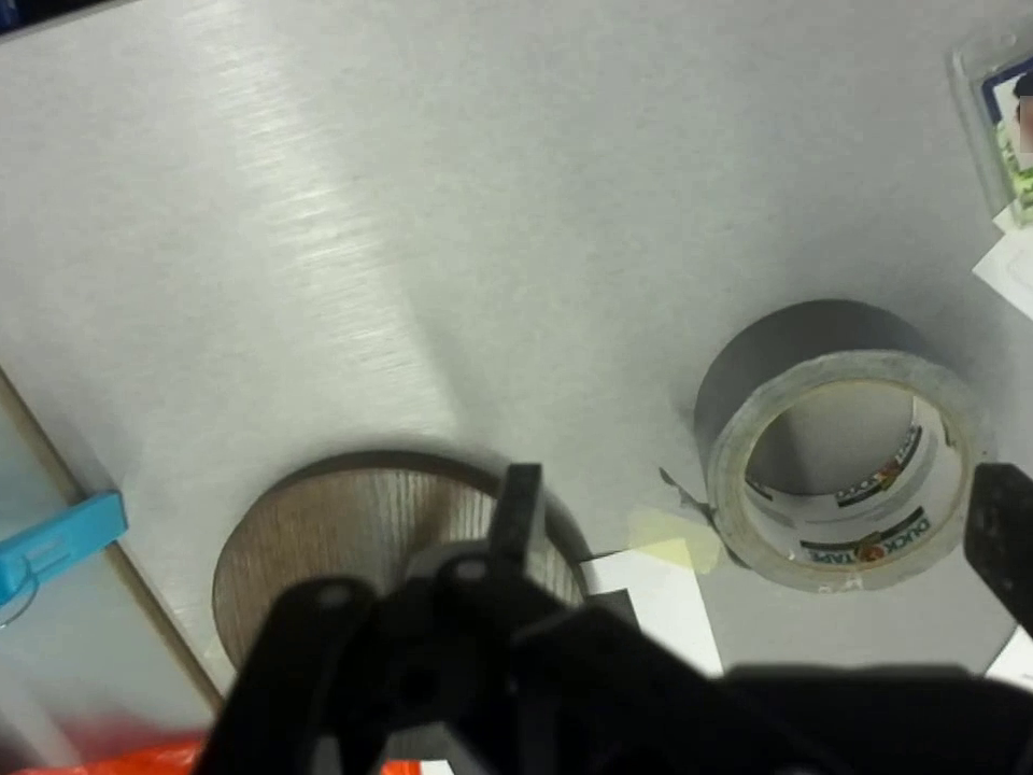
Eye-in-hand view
Measured across, the gray masking tape comes to 10 centimetres.
